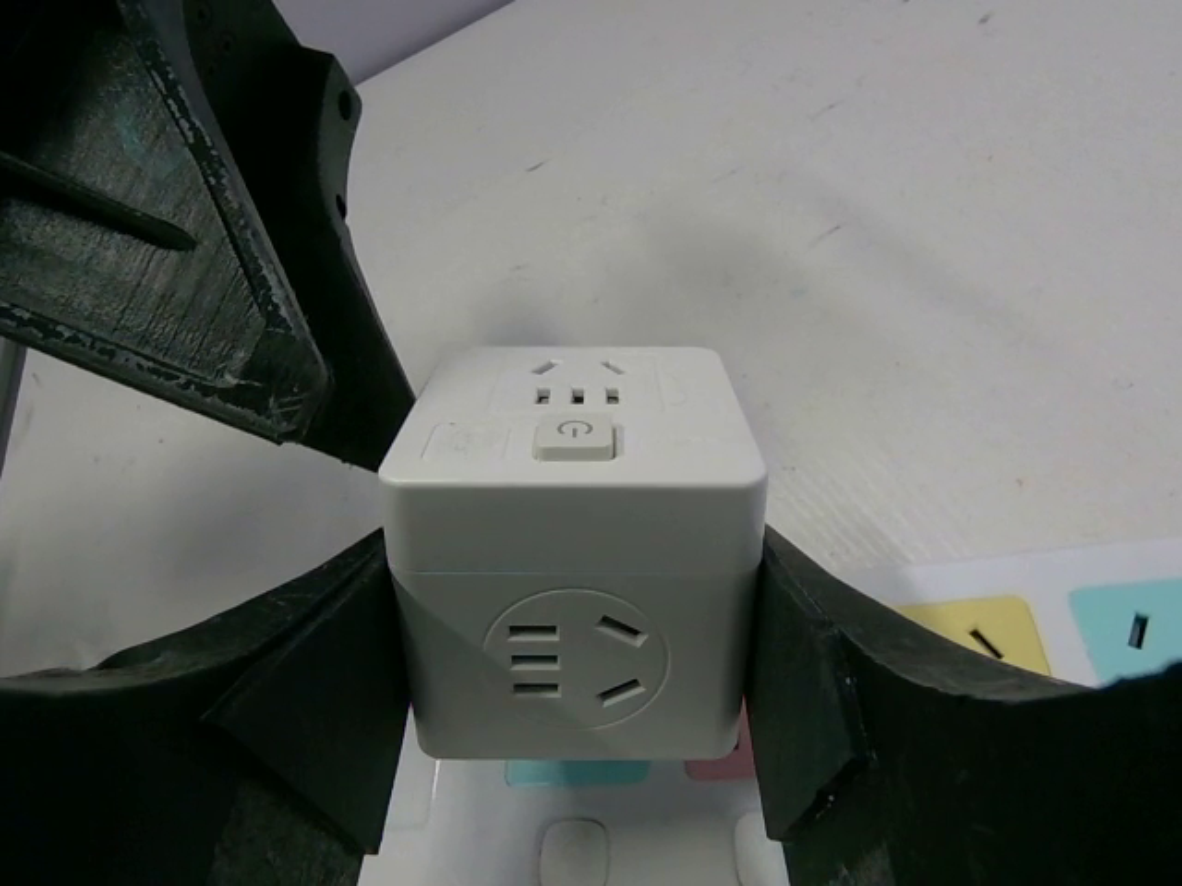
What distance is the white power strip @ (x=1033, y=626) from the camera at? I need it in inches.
about 5.9 in
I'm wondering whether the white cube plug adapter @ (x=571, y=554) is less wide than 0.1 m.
yep
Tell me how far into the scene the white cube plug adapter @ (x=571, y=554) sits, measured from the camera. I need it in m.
about 0.107 m
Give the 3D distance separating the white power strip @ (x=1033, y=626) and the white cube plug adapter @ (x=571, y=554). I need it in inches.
about 4.2 in
